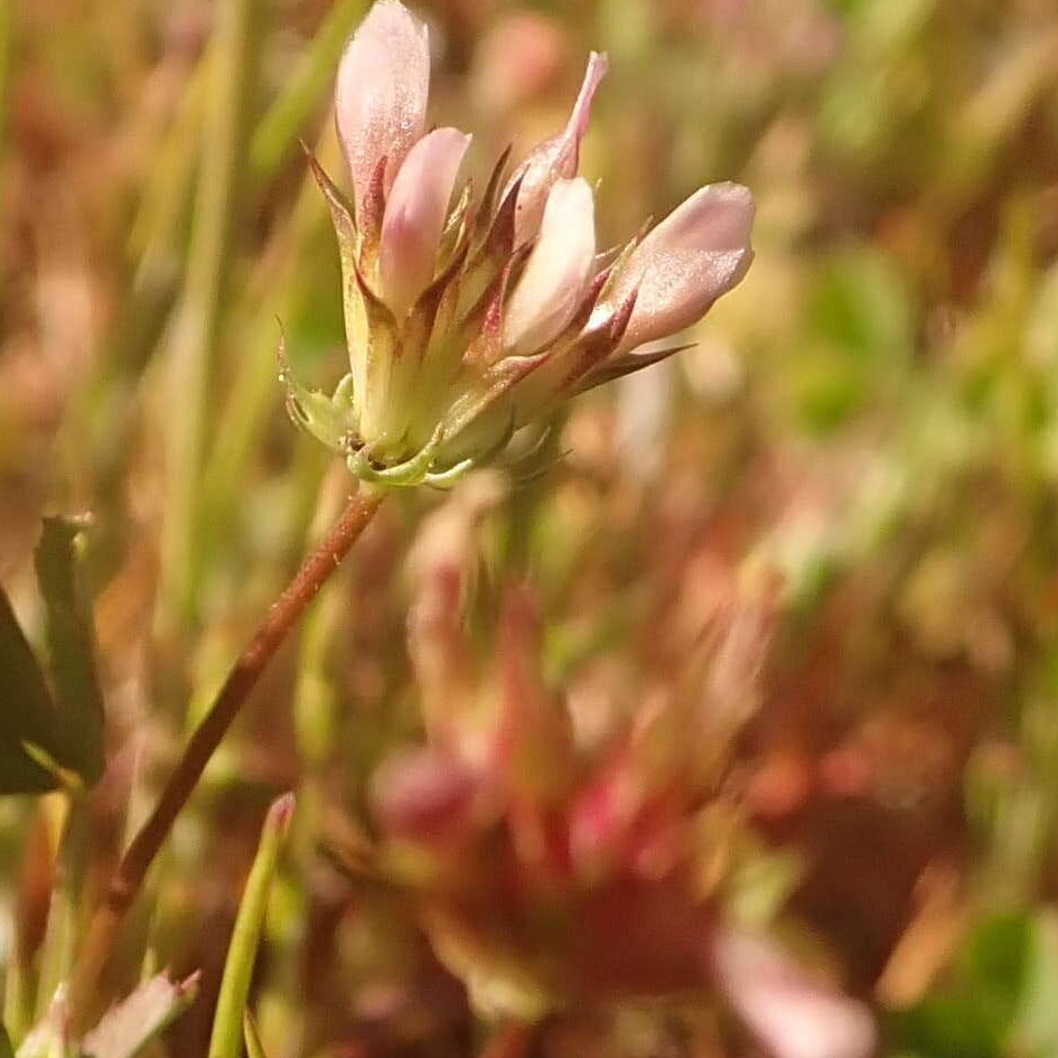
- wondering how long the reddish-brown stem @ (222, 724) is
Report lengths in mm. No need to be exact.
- 17 mm
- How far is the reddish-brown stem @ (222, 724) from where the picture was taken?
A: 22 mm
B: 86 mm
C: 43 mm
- B
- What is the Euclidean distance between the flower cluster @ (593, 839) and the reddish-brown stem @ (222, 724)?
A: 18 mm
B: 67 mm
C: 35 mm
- A
